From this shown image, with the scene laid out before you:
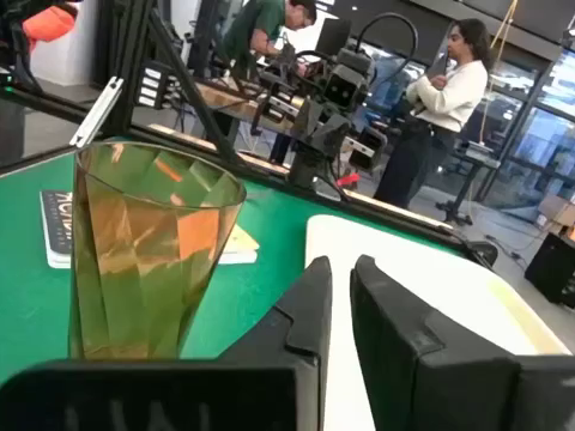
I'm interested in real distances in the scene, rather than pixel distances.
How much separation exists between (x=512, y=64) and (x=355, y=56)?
504.9 centimetres

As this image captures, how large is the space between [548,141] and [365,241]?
17.751ft

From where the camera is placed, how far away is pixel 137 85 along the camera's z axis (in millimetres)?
743

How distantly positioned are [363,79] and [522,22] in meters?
5.172

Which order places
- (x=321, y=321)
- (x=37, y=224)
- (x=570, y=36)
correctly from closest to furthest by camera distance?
(x=321, y=321), (x=37, y=224), (x=570, y=36)

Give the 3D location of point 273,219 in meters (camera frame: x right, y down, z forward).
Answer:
(-0.020, 0.006, 0.614)

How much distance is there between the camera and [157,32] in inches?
28.85

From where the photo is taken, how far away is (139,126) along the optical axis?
2.635 ft

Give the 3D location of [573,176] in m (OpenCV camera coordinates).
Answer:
(3.813, -0.520, 4.946)

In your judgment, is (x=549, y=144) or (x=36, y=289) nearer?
(x=36, y=289)

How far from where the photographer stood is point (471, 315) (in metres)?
0.516

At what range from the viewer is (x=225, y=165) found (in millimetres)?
773

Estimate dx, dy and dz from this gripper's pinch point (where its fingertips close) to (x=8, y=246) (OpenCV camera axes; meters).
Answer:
(-0.263, 0.009, 0.249)

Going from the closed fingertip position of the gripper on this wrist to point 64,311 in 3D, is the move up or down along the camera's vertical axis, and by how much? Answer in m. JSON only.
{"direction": "down", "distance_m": 0.056}

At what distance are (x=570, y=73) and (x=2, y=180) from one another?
5.874 m

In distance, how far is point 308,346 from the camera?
0.060 metres

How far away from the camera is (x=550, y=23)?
14.497ft

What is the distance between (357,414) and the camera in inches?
11.91

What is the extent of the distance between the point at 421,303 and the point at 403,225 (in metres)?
0.756

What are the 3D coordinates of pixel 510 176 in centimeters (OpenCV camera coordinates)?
(296.5, -51.7, 498.6)

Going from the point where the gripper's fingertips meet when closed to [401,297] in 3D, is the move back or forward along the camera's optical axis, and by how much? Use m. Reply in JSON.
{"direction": "back", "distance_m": 0.029}

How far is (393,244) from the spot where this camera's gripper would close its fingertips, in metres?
0.560

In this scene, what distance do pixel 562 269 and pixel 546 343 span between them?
144.42 inches

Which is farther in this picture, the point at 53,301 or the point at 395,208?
the point at 395,208

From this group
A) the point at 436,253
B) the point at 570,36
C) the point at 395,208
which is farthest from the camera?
the point at 570,36

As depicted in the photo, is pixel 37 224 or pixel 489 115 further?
pixel 489 115

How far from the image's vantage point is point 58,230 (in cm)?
38.4
